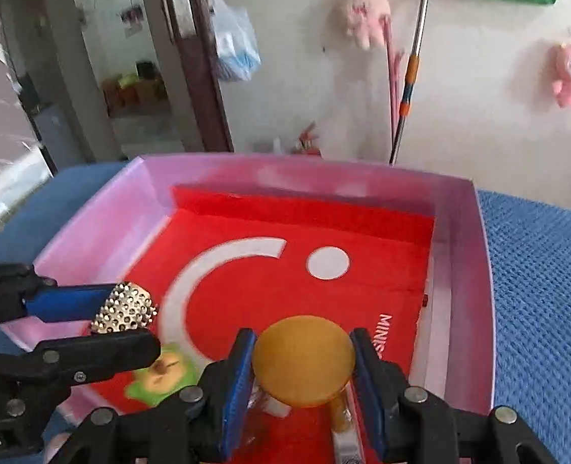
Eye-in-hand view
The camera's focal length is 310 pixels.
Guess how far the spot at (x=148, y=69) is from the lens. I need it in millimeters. roughly 3513 mm
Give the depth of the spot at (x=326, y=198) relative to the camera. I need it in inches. roughly 9.7 in
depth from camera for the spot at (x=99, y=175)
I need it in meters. roughly 0.450 m
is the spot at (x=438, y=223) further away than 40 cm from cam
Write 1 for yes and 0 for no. 0
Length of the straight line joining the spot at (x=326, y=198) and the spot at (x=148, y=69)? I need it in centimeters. roughly 437.8 cm
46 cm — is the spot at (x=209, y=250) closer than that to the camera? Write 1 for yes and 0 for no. 1
